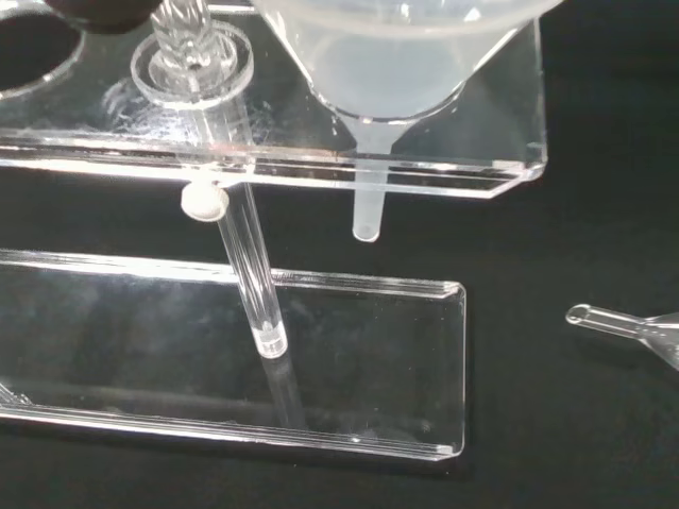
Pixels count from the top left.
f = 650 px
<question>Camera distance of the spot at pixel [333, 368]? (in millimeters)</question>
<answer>333 millimeters</answer>
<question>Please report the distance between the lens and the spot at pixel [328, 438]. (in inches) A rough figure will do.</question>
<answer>12 inches</answer>
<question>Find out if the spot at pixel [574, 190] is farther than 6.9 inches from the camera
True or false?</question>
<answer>true</answer>
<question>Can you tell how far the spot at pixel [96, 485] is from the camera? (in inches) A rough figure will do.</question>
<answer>12 inches</answer>
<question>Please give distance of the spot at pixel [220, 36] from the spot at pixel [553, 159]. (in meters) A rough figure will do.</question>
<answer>0.27 meters</answer>
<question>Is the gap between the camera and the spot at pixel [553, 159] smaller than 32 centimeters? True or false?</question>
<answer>false</answer>
